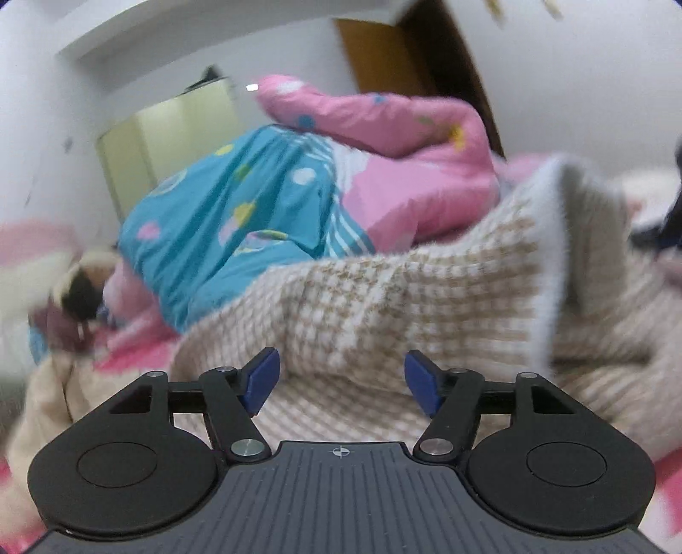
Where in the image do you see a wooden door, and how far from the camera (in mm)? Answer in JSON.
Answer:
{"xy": [375, 51], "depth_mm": 1984}

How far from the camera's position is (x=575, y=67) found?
937 millimetres

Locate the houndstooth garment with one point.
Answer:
[426,290]

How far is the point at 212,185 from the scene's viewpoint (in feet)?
2.31

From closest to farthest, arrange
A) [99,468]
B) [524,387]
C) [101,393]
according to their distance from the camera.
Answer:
1. [99,468]
2. [524,387]
3. [101,393]

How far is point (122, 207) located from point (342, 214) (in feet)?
6.13

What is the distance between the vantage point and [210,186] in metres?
0.70

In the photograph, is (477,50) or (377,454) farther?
(477,50)

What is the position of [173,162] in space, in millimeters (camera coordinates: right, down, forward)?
(-1096, -773, 1743)

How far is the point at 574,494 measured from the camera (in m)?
0.04

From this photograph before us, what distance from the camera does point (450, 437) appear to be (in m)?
0.07

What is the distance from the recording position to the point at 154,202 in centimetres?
68.9

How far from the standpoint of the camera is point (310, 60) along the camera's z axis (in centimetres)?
202.5

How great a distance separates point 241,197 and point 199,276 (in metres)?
0.21

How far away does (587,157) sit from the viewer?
3.853 ft

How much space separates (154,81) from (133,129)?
59.8 cm

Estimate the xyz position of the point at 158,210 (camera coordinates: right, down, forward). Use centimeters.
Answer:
(-45.3, -17.7, 67.4)

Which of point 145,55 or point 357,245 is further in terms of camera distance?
point 145,55

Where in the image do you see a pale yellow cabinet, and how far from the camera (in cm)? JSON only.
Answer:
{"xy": [141, 145], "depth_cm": 162.5}

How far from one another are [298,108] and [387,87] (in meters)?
1.70
